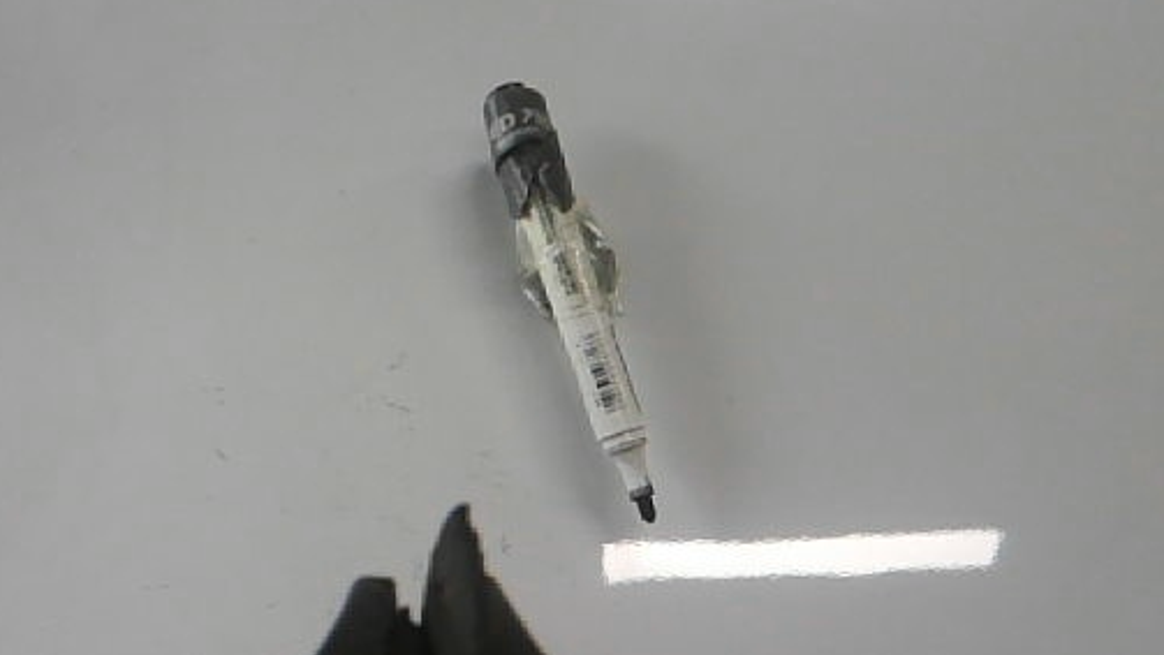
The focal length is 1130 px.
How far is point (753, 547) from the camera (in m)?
0.334
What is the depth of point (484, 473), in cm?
34.6
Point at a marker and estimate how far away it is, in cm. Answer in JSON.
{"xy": [572, 304], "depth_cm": 32.9}
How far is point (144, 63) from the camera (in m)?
0.384
